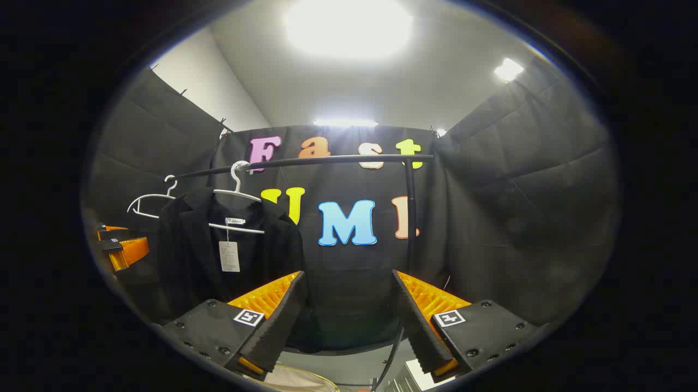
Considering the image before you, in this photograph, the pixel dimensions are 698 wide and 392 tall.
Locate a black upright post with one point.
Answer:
[410,218]

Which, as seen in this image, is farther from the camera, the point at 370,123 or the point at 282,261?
the point at 370,123

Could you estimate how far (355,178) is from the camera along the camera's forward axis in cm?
108.4

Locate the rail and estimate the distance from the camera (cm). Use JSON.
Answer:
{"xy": [316, 160], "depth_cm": 37.0}

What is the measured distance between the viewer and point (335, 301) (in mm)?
871

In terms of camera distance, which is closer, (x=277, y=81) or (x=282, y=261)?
(x=282, y=261)

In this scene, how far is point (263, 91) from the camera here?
1921 mm

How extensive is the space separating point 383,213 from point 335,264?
0.436m

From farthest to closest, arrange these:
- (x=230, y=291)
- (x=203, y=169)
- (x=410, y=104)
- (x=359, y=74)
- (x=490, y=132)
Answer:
(x=410, y=104) → (x=359, y=74) → (x=203, y=169) → (x=490, y=132) → (x=230, y=291)

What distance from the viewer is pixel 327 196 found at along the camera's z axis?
1.053 m

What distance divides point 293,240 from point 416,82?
2620mm

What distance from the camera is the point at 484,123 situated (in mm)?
606

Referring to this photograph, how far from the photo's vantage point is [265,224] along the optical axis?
0.386 meters

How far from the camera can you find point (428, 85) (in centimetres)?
177.7

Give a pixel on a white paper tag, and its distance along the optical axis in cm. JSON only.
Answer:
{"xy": [229, 256], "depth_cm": 34.3}

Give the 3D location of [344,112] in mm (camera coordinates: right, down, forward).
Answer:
(-103, -1653, 2560)

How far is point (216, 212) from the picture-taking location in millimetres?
347

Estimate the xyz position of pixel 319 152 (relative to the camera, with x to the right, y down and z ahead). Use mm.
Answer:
(-211, -376, 1148)

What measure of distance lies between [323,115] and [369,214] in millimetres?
2420

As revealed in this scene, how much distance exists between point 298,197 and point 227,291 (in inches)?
31.24
